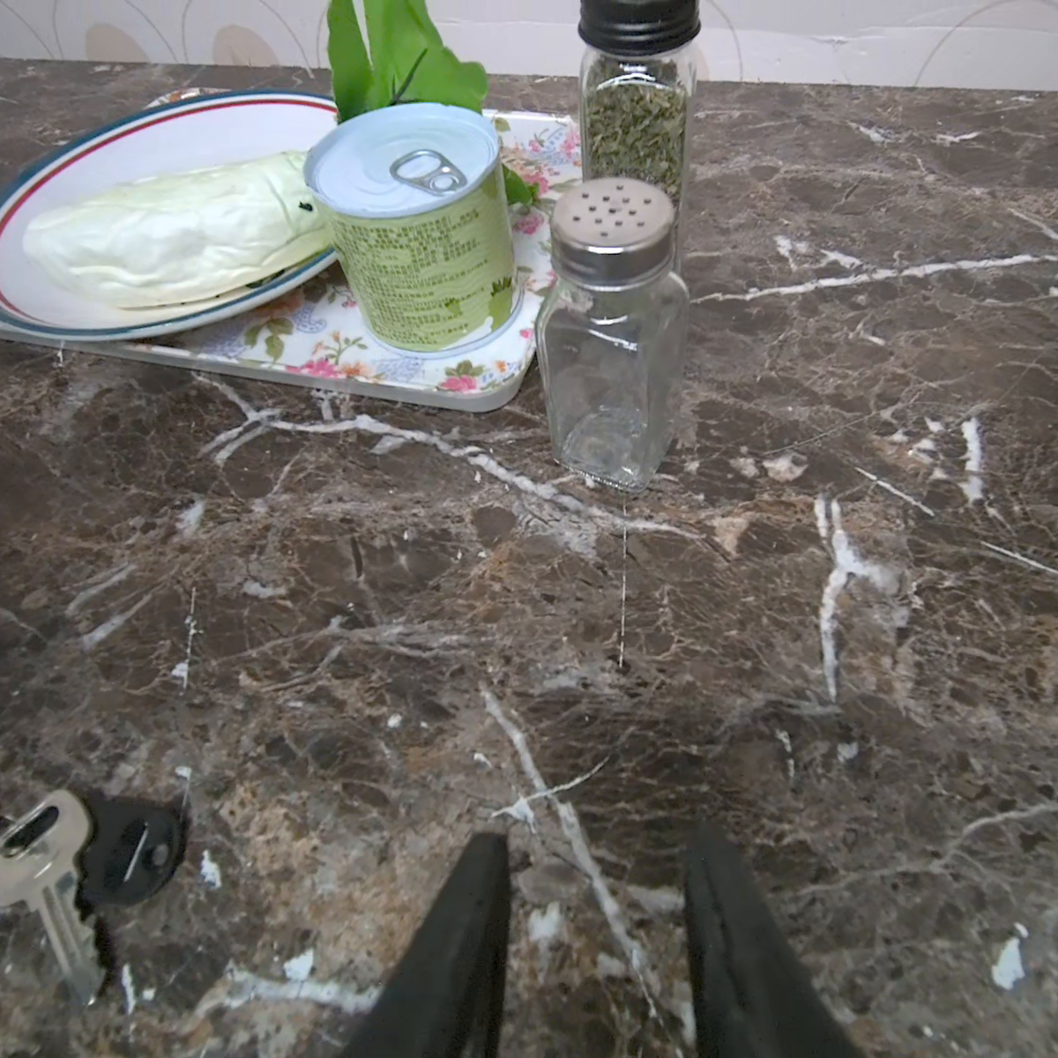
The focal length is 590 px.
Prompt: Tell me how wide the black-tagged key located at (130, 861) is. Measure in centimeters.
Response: 2.8cm

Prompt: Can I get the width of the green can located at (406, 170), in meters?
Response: 0.066m

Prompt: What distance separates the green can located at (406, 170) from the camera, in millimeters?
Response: 224mm

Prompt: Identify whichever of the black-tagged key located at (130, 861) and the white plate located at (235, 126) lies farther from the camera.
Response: the white plate

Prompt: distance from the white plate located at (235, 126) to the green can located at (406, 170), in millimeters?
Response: 202mm

